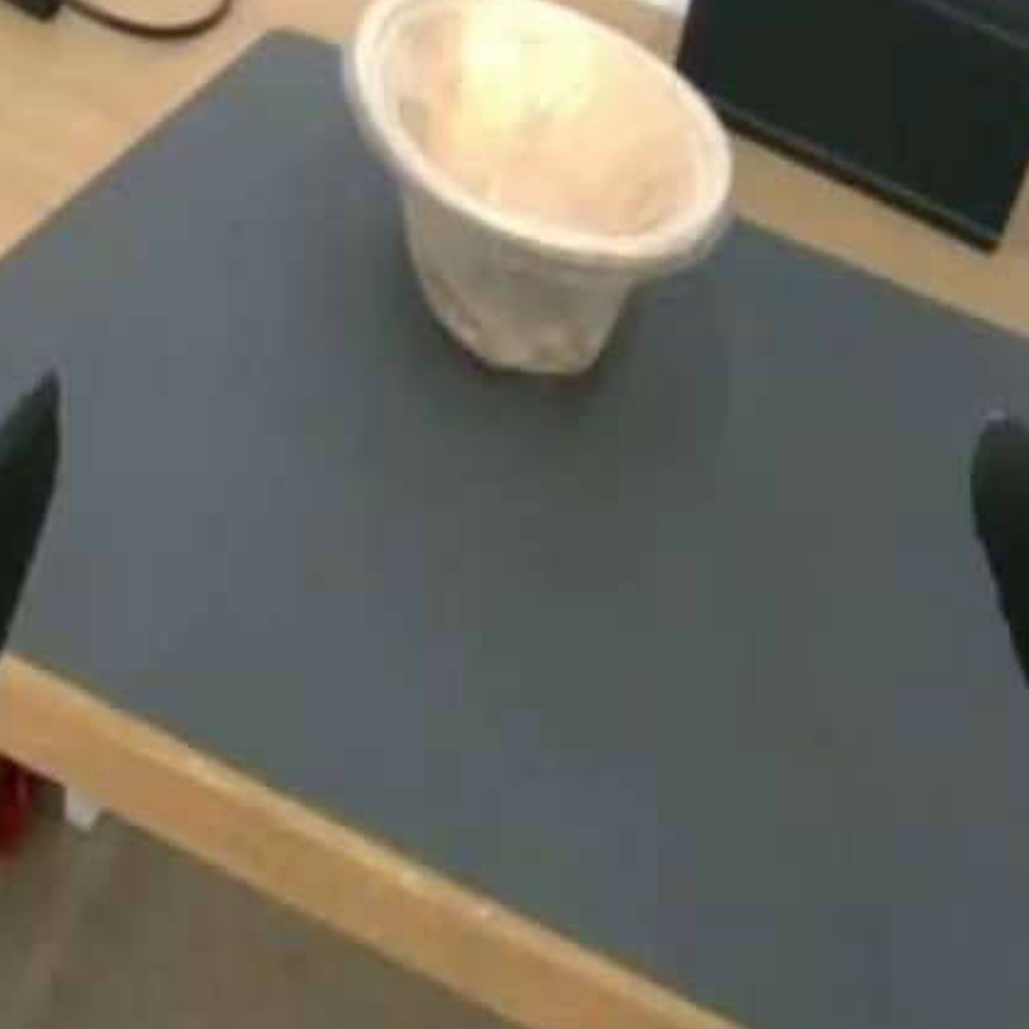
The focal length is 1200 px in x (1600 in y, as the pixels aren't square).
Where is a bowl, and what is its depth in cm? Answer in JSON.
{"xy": [538, 160], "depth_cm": 51.4}
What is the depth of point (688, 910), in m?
0.31
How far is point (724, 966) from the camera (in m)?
0.30
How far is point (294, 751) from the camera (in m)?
0.32
